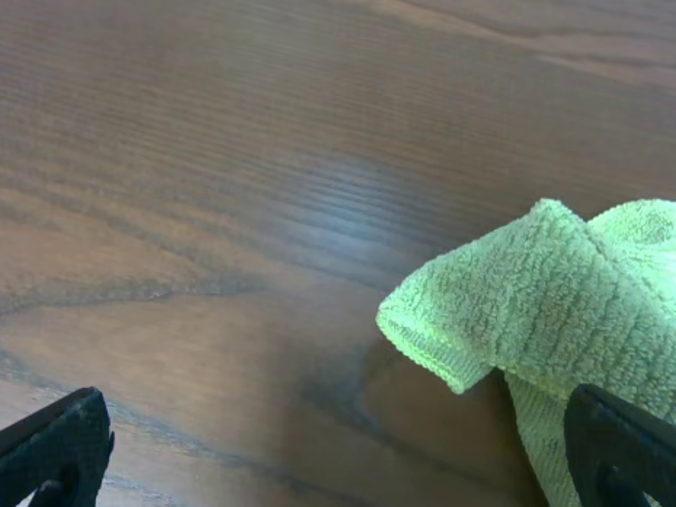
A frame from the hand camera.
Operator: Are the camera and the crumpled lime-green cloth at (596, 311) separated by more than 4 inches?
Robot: Yep
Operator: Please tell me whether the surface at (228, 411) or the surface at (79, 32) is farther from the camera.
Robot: The surface at (79, 32)
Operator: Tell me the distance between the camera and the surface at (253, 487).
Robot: 6.4 inches
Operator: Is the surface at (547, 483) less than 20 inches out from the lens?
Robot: Yep
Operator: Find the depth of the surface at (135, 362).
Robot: 6.9 inches
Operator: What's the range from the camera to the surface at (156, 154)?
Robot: 8.4 inches
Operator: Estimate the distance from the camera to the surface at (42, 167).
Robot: 8.0 inches
